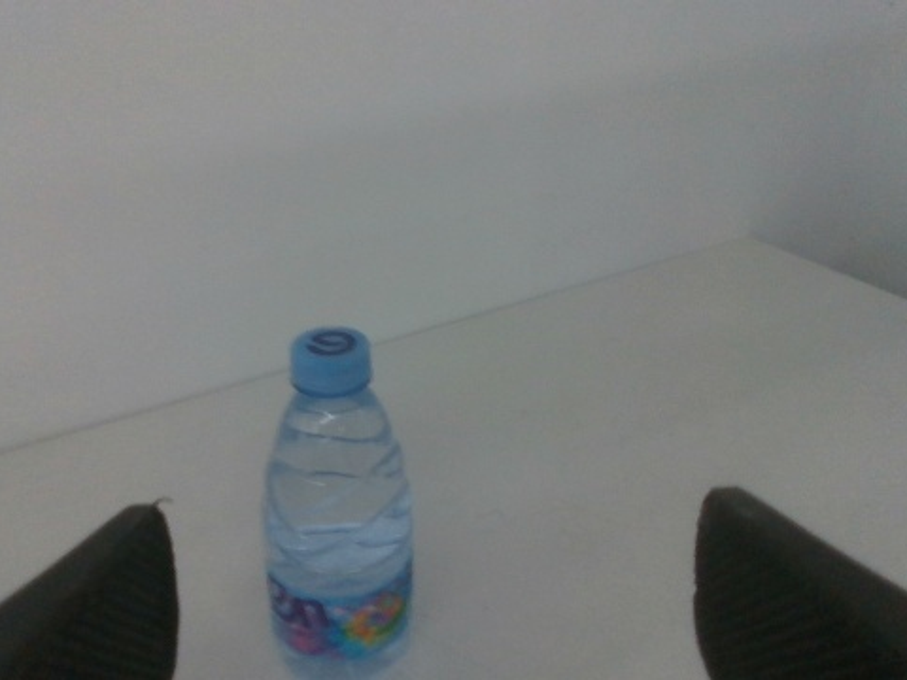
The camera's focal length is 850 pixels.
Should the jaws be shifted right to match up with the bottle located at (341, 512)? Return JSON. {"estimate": false}
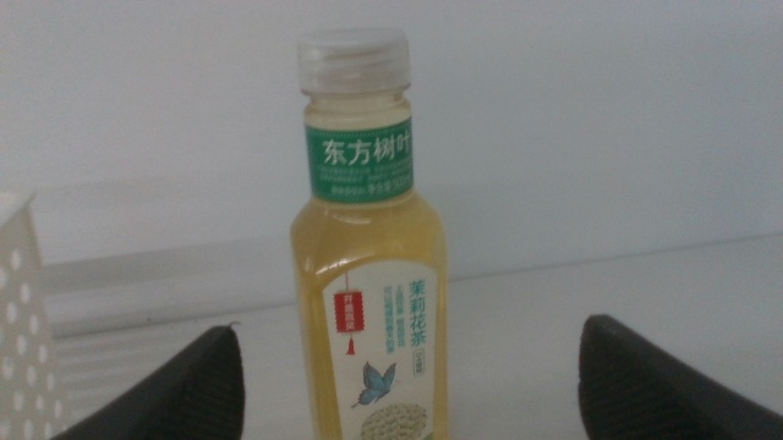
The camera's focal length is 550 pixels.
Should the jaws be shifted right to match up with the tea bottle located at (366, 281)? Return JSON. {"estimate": false}
